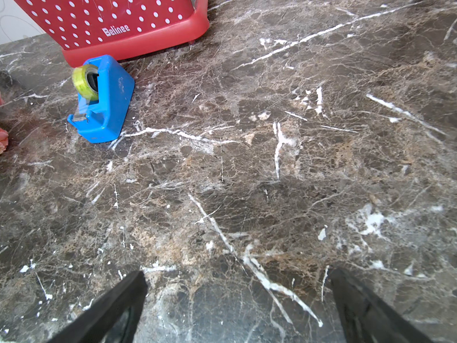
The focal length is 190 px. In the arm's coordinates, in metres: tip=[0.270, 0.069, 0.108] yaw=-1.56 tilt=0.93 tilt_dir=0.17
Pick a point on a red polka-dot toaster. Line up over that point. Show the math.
Red polka-dot toaster: pixel (119, 23)
Spot straight below the gripper: (261, 275)
Offset right in the image ≈ -0.198 m
Offset up in the image ≈ 0.319 m
Image right, in the arm's axes = (cos(yaw), sin(yaw)) = (cos(-1.56), sin(-1.56)) = (0.011, -1.000)
Image up, in the arm's axes = (-sin(yaw), cos(yaw)) = (1.000, 0.011)
Move = offset right · image right + offset up · image up = -0.198 · (0.011, -1.000) + 0.319 · (1.000, 0.011) = (0.317, 0.202) m
New position = tip + move = (0.270, 0.069) + (0.317, 0.202) = (0.587, 0.271) m
Length of the move = √(0.317² + 0.202²) = 0.376 m
Lined up before the move (within 0.02 m)? 0.376 ≥ 0.02, so no
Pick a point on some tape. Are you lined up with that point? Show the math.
Tape: pixel (104, 98)
Spot straight below the gripper: (261, 275)
Offset right in the image ≈ -0.211 m
Offset up in the image ≈ 0.207 m
Image right, in the arm's axes = (cos(yaw), sin(yaw)) = (cos(-1.56), sin(-1.56)) = (0.011, -1.000)
Image up, in the arm's axes = (-sin(yaw), cos(yaw)) = (1.000, 0.011)
Move = offset right · image right + offset up · image up = -0.211 · (0.011, -1.000) + 0.207 · (1.000, 0.011) = (0.205, 0.213) m
New position = tip + move = (0.270, 0.069) + (0.205, 0.213) = (0.475, 0.282) m
Length of the move = √(0.205² + 0.213²) = 0.296 m
Lined up (within 0.02 m)? 0.296 ≥ 0.02, so no
